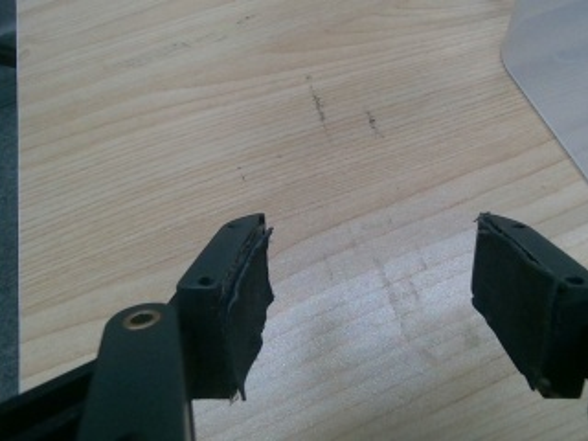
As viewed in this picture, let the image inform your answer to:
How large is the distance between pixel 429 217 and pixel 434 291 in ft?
0.10

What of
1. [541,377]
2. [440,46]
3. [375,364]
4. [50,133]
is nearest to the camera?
[541,377]

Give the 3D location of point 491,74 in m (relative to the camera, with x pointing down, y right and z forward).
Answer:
(-0.069, 0.093, 0.178)

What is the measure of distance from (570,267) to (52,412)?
91 mm

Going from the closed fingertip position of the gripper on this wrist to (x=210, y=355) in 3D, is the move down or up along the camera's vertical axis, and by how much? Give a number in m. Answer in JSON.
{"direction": "down", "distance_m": 0.017}

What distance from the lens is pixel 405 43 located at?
196 millimetres

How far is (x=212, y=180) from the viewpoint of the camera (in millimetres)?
186

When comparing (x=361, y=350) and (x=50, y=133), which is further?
(x=50, y=133)

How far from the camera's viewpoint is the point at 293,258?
163 millimetres

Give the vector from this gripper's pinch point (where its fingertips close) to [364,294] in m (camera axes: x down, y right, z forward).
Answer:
(0.021, 0.007, 0.039)

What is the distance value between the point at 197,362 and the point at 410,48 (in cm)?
18.0

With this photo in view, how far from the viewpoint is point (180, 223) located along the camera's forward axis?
18.0 cm

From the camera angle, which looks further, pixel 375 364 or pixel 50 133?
pixel 50 133

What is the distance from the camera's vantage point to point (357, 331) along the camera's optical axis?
0.480ft

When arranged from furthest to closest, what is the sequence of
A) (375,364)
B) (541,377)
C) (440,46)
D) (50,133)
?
(50,133)
(440,46)
(375,364)
(541,377)

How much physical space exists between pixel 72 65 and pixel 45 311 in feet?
0.46

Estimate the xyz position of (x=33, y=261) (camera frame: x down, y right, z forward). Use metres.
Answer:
(0.018, -0.115, 0.187)

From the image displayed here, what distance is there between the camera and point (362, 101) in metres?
0.19

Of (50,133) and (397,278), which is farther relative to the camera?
(50,133)

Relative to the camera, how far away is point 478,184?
159 mm

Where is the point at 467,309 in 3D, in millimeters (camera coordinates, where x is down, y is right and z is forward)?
(33, 64, 141)

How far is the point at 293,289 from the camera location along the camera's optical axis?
0.16 meters

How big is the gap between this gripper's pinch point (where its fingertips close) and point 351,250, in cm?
4.7

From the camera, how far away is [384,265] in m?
0.15

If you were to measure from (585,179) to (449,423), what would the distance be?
109 millimetres

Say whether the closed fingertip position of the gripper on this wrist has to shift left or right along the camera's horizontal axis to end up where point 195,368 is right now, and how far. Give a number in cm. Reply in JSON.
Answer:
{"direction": "left", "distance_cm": 3.8}

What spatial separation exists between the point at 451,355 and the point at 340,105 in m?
0.12
